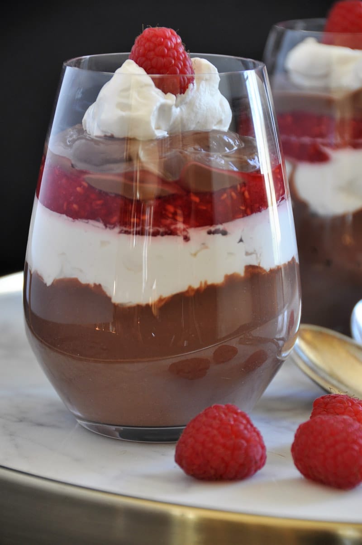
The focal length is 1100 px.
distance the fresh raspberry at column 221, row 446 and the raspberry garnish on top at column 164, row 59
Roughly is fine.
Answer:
Roughly 102 mm.
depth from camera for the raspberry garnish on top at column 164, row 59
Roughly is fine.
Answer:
Roughly 290 mm.
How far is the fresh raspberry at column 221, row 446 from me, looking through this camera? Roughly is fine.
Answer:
Roughly 272 mm.
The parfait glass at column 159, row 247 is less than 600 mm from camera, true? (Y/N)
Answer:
Y.
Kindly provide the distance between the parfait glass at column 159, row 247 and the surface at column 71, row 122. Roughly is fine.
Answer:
Roughly 45 mm.
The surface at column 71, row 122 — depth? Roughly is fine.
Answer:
Roughly 301 mm.
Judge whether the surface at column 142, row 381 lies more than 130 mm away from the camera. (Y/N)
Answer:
Y.
